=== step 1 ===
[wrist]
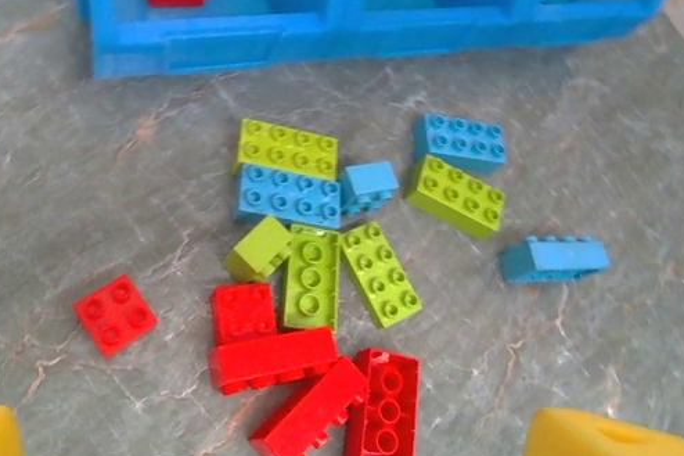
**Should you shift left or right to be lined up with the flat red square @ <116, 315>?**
left

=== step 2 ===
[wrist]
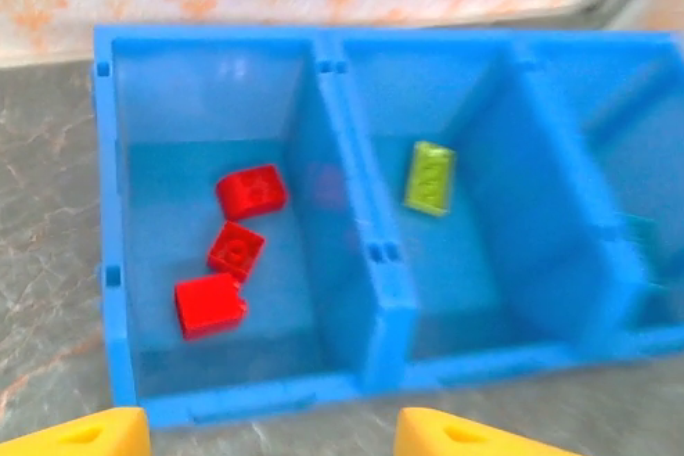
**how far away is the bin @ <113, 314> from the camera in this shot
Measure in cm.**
~26.3cm

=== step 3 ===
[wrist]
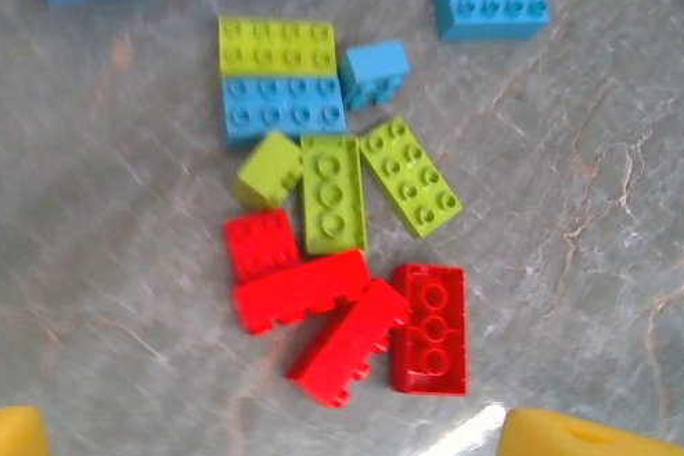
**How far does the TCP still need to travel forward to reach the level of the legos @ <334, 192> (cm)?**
~20.3cm

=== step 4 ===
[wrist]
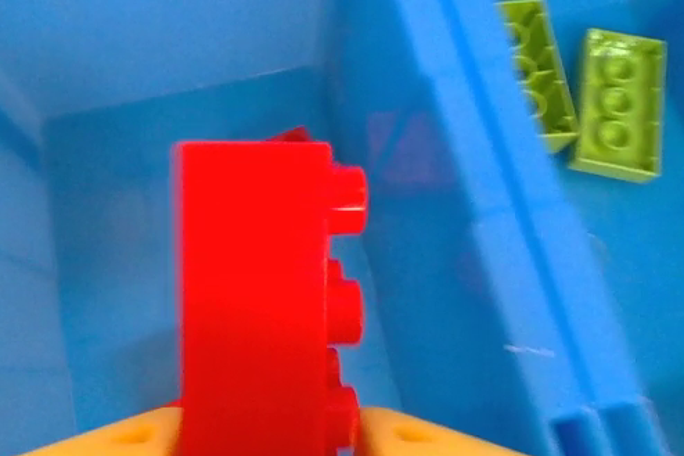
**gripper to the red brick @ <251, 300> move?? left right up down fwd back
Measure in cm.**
left by 0.3cm, then up by 3.1cm, then back by 0.5cm

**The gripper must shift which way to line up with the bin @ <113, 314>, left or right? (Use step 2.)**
left

